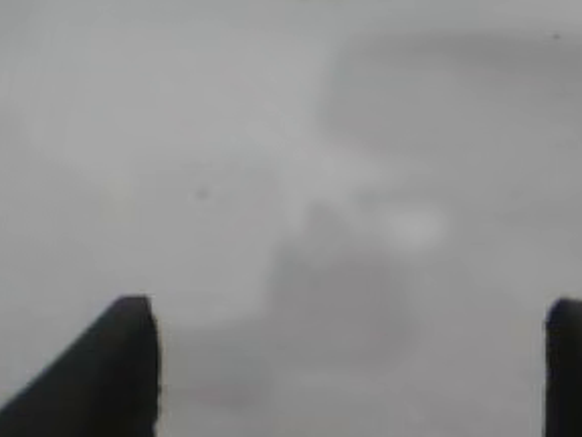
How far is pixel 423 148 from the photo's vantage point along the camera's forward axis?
0.222 metres

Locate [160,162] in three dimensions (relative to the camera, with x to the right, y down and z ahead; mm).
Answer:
(-29, -13, 236)

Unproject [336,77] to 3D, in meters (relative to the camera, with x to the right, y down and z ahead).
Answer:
(0.010, -0.031, 0.227)

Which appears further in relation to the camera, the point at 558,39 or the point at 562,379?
the point at 558,39

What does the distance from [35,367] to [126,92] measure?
65 mm

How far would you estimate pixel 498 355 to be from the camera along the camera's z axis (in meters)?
0.218

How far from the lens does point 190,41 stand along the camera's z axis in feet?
0.771

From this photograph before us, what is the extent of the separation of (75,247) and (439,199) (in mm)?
83

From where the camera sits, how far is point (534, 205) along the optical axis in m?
0.217

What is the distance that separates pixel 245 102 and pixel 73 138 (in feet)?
0.135

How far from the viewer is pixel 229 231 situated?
0.232 metres

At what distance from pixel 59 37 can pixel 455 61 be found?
0.092 m

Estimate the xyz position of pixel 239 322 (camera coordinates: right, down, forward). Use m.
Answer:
(-0.011, 0.022, 0.231)

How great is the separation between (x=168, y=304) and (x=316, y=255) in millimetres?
35

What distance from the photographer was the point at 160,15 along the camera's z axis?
9.33 inches

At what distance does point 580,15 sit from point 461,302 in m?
0.066

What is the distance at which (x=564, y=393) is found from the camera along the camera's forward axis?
0.366 ft

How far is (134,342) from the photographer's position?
0.363ft

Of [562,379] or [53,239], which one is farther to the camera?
[53,239]

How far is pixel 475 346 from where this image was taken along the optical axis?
21.9 cm
